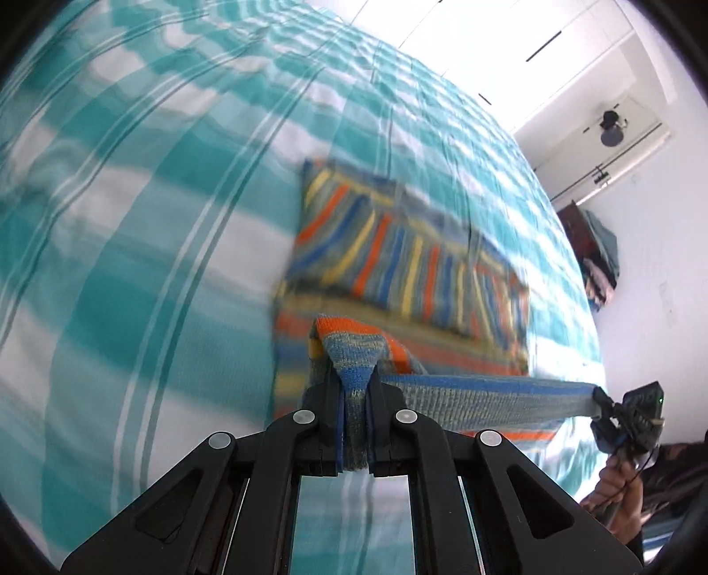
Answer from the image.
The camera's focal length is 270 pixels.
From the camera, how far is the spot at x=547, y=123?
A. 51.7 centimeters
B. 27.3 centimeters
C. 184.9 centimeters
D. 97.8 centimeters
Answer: C. 184.9 centimeters
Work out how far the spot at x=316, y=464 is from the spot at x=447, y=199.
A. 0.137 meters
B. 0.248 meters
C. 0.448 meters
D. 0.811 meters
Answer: C. 0.448 meters
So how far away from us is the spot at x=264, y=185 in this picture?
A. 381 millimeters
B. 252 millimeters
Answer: B. 252 millimeters
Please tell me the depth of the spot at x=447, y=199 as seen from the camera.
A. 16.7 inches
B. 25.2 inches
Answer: A. 16.7 inches
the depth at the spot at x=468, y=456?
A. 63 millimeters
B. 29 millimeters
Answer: A. 63 millimeters
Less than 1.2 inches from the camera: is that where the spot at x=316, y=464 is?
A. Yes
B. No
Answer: B. No
